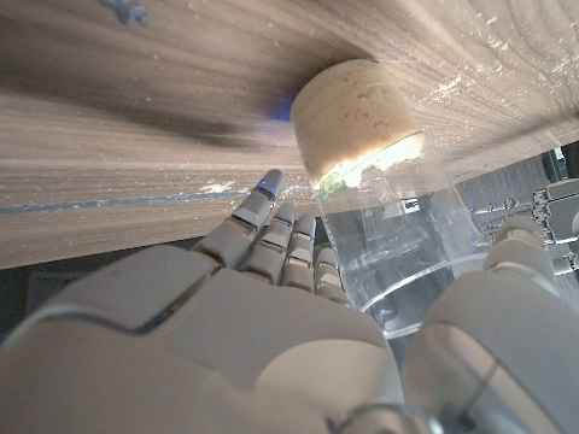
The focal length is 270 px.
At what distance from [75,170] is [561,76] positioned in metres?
0.399

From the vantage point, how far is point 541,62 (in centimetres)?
18.3

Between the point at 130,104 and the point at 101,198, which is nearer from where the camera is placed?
the point at 130,104

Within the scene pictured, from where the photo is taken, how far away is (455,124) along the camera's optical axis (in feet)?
0.908

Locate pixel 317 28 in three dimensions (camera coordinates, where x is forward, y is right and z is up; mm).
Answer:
(118, 13, 75)

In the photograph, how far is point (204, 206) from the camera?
0.357m

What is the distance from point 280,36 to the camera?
0.119 m

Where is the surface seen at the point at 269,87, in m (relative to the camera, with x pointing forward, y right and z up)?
(0.151, -0.009, 0.065)

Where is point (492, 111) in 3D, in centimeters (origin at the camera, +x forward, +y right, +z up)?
(26.2, 22.0, 10.6)

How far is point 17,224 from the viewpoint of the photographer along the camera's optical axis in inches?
10.66

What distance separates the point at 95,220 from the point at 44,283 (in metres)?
0.240

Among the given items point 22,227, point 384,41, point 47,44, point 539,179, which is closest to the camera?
point 47,44

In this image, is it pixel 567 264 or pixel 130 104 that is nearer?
pixel 130 104

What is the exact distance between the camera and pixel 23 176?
191mm

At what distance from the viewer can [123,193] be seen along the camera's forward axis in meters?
0.255

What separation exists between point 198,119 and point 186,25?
0.207 ft

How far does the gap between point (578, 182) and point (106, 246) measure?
2.385 ft

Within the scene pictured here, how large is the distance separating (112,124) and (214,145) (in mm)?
60

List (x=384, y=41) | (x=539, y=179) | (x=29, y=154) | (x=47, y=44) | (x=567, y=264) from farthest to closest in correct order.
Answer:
(x=539, y=179), (x=567, y=264), (x=29, y=154), (x=384, y=41), (x=47, y=44)

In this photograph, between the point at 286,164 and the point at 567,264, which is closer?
the point at 286,164

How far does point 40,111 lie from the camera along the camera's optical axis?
5.45 inches

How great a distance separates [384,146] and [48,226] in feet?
1.052

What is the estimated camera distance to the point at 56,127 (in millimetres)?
151
